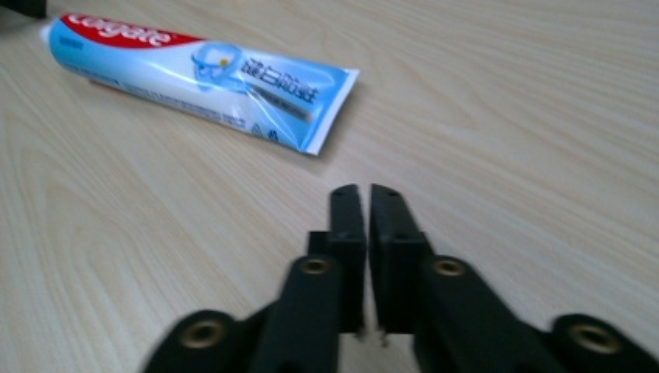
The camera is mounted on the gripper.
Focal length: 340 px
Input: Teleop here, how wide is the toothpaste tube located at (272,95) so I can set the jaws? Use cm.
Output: Roughly 4.1 centimetres
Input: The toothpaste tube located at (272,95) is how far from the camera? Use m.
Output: Roughly 0.173 metres
